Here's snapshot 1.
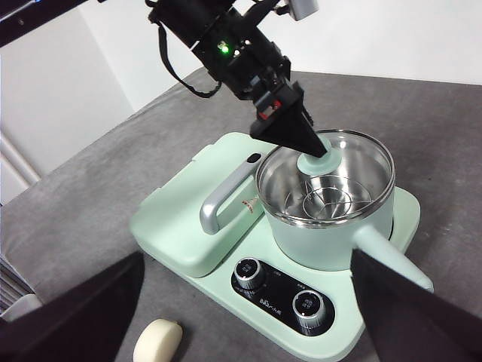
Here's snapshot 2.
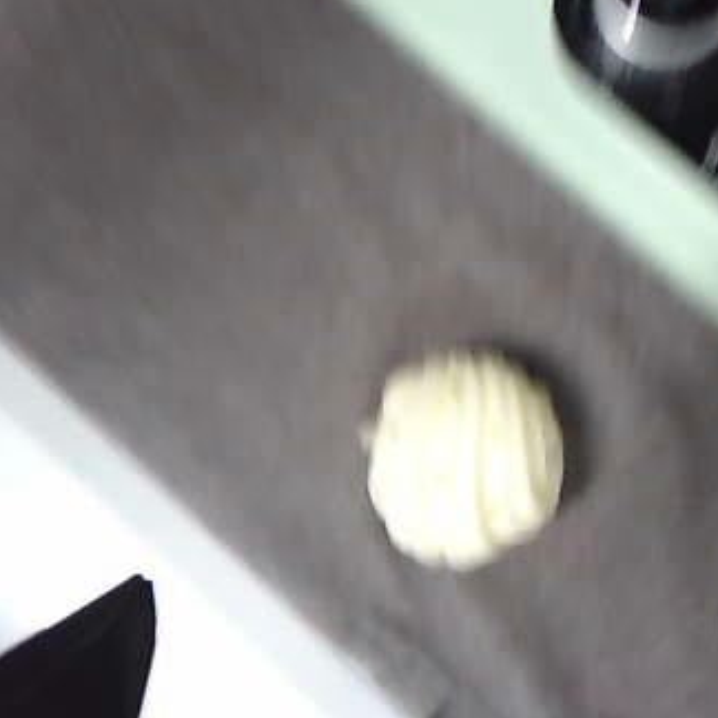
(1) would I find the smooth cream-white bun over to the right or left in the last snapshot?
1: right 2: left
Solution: 1: right
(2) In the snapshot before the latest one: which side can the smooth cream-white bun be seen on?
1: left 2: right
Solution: 1: left
